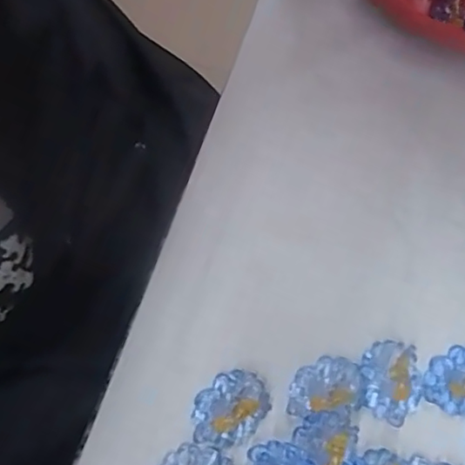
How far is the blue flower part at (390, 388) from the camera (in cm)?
27.2
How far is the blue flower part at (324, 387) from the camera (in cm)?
27.1
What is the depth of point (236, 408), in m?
0.265
